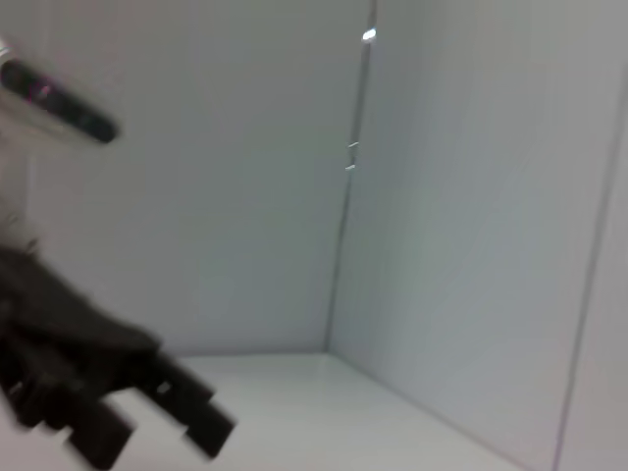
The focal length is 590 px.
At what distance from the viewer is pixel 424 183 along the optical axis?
2.340 ft

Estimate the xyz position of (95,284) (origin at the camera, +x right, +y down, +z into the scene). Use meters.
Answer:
(-0.261, 0.055, 0.696)

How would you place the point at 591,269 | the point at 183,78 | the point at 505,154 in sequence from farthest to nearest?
1. the point at 183,78
2. the point at 505,154
3. the point at 591,269

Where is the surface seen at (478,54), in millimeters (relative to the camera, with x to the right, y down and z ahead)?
(172, -199, 654)

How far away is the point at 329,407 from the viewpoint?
629 millimetres

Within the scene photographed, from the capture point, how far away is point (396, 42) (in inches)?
30.85

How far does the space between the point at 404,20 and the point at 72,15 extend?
1.314 ft

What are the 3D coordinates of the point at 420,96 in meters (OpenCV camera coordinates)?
(0.123, -0.173, 0.734)

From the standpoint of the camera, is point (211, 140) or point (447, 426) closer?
point (447, 426)

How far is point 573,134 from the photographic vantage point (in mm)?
536

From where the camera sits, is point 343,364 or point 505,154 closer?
point 505,154

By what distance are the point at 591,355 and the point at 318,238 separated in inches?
16.13

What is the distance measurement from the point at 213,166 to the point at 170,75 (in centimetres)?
11.7

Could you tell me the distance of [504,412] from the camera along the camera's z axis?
1.875ft

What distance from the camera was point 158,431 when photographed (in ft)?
1.705

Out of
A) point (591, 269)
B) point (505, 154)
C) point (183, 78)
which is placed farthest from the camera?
point (183, 78)

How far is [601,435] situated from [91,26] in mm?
640

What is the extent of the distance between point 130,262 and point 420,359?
0.360m

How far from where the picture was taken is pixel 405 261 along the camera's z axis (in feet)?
2.393

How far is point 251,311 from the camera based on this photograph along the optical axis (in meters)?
0.793

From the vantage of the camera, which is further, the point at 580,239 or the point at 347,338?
the point at 347,338

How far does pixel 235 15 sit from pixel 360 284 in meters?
0.379

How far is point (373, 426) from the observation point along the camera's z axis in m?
0.593
